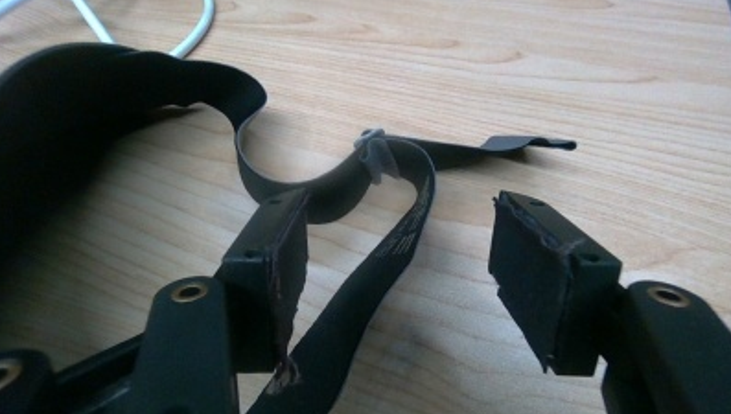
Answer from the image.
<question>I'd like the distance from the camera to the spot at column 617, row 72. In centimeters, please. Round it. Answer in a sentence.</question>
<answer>The distance from the camera to the spot at column 617, row 72 is 20 centimeters.</answer>
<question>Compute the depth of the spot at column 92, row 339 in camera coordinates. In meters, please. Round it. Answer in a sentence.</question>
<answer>In camera coordinates, the spot at column 92, row 339 has a depth of 0.13 meters.</answer>
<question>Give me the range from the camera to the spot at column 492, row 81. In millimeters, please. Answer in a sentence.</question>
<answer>Relative to the camera, the spot at column 492, row 81 sits at a depth of 199 millimeters.</answer>
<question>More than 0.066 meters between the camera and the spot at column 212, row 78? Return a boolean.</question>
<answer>True</answer>
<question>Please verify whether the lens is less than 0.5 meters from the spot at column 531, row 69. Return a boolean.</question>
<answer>True</answer>
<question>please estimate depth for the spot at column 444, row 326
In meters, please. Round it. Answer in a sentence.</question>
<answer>The camera sees the spot at column 444, row 326 at a depth of 0.13 meters.</answer>
